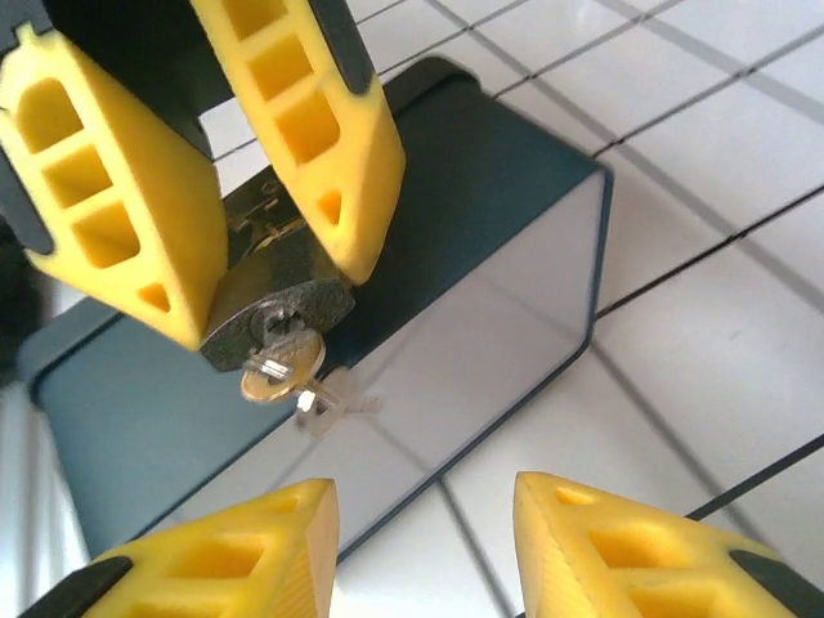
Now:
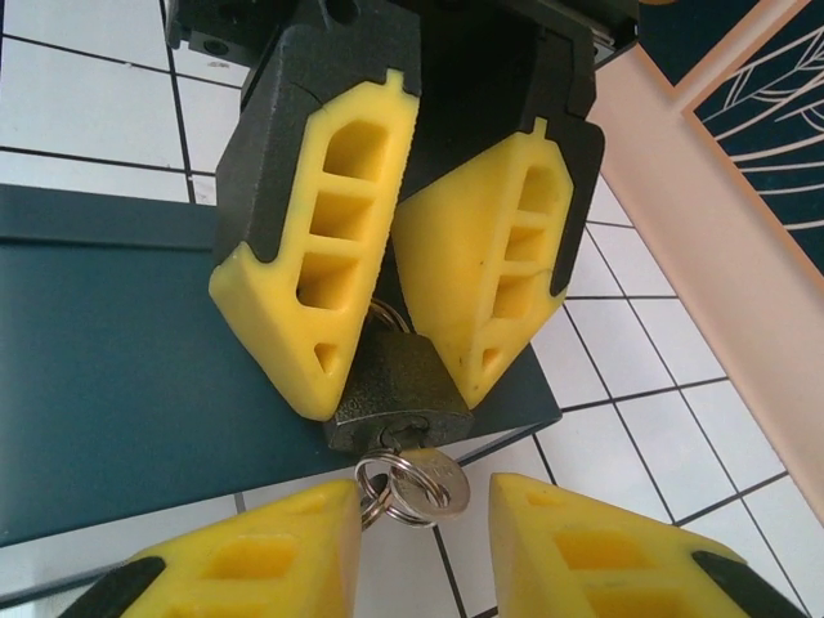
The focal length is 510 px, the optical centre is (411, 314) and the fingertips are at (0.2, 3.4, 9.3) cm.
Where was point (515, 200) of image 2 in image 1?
[228, 33]
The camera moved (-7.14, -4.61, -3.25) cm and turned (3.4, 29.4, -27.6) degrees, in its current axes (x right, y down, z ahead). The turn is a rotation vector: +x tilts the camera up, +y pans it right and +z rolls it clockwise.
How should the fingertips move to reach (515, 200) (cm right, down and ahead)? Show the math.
In image 1: (228, 33)
Lens distortion: small
Corrected for the turn = (228, 33) rotated by (-3.4, -29.4, 27.6) degrees = (79, -141)
Parallax in x = 79 - 515 = -436 px
Pixels from centre = 79 - 411 = -332 px
Depth = (focal length * move right - pixels from centre * move ahead) / parallax = (510 * (-7.14) - (-332) * (-3.25)) / (-436) = (-3641.4 - 1079) / (-436) = -4720.4 / (-436) = 10.8 cm
Right of the camera = (x - centre x) * depth / focal length = (515 - 411) * 10.8 / 510 = 2.2 cm
Down from the camera = (y - centre y) * depth / focal length = (200 - 314) * 10.8 / 510 = -2.4 cm
From the fingertips = (right, down, depth) - fingertips = (2.2, -2.4, 10.8) - (0.2, 3.4, 9.3) = (2.0, -5.8, 1.5) cm
Between the fingers? no
